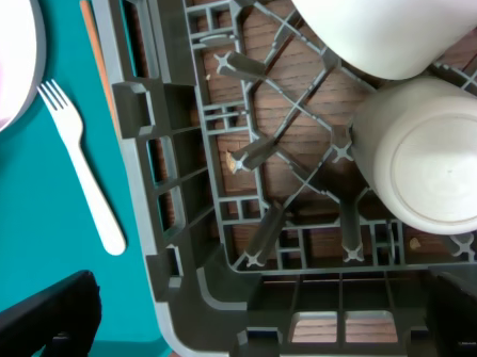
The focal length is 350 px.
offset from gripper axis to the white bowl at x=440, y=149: 7 cm right, 2 cm up
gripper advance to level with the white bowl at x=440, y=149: 5 cm
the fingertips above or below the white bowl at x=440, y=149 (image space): below
